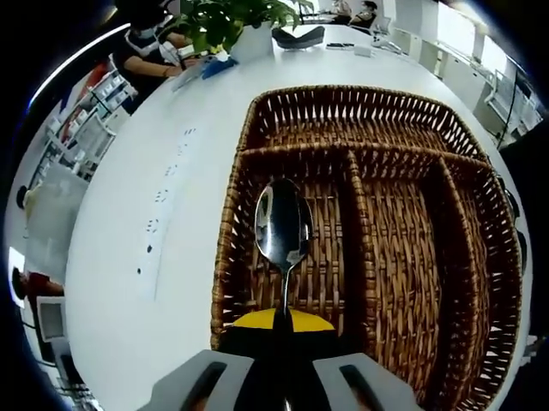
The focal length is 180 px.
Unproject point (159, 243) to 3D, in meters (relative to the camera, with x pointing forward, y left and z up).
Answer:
(0.183, 0.155, -0.025)

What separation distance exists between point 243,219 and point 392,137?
18.6cm

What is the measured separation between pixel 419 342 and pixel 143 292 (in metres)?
0.292

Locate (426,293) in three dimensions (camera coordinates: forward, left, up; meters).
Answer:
(0.103, -0.112, -0.056)

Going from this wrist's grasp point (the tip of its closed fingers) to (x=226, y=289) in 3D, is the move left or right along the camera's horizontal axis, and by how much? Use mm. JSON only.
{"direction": "left", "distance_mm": 31}

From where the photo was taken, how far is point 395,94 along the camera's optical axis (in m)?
0.139

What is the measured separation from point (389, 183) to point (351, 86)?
0.384 ft

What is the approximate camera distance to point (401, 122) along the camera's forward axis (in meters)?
0.172

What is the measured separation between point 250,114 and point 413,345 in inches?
9.64

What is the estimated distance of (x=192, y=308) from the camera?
0.147 meters

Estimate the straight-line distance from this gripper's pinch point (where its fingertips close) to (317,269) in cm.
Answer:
3.1

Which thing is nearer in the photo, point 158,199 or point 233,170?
point 233,170

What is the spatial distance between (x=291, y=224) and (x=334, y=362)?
90mm

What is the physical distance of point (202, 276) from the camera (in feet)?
0.516

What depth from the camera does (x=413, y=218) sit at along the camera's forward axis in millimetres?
127

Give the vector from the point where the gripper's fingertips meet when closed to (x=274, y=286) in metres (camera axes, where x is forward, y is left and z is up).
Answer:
(0.006, 0.005, 0.003)

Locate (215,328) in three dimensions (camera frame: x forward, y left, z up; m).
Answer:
(0.082, 0.038, -0.058)

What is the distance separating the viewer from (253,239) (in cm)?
14.5

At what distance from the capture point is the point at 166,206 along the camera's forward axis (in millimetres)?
202

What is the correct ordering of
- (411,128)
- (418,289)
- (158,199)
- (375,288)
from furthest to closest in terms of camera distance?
(158,199) → (411,128) → (418,289) → (375,288)

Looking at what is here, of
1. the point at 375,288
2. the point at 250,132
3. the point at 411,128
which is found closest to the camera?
the point at 375,288

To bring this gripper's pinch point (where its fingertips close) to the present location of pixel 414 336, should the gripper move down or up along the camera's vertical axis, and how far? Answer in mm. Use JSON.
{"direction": "down", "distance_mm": 37}

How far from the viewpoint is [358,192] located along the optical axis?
0.336ft

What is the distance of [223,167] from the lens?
203mm

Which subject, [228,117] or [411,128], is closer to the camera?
[411,128]

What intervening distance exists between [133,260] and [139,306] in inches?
2.60
